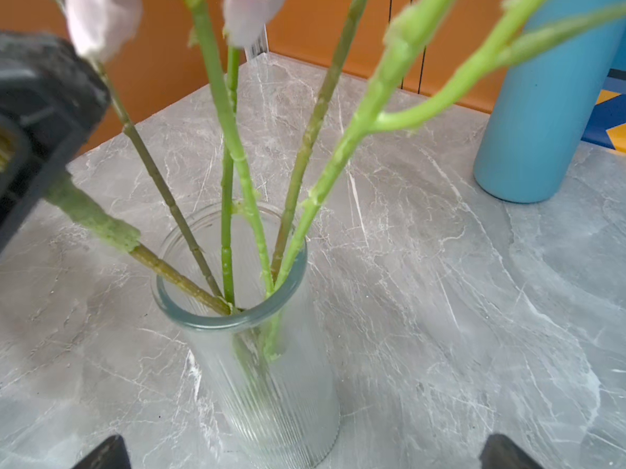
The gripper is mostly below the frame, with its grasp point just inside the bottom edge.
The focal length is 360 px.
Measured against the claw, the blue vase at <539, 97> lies right.
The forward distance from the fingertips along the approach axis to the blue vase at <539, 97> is 308 mm.
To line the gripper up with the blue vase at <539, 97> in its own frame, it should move 234 mm right and 55 mm up.
